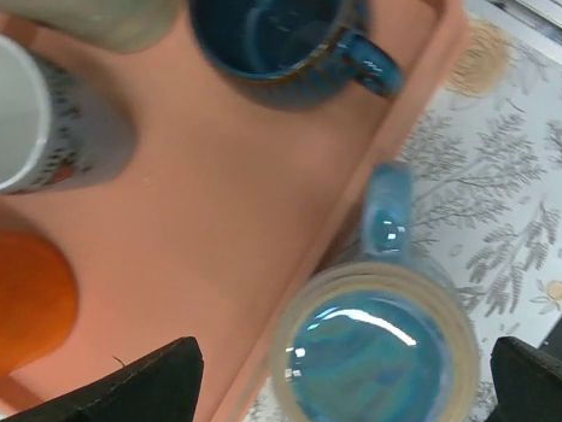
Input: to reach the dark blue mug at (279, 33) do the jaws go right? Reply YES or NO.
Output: NO
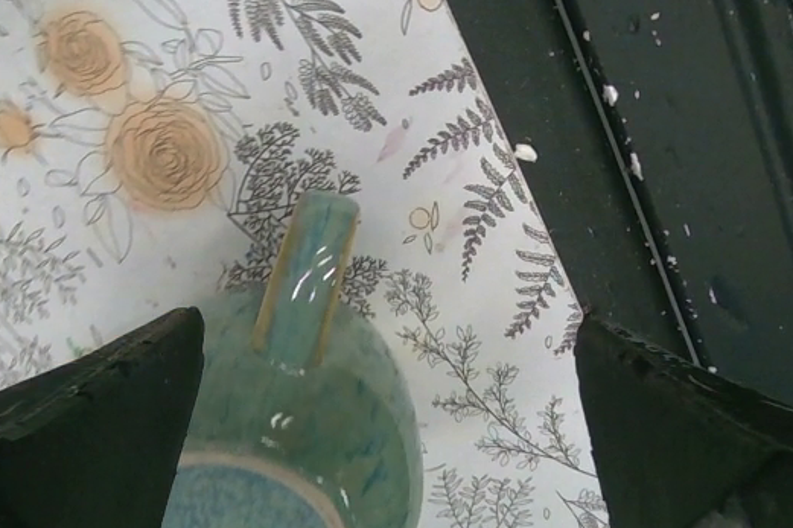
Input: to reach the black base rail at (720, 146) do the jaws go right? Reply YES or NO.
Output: YES
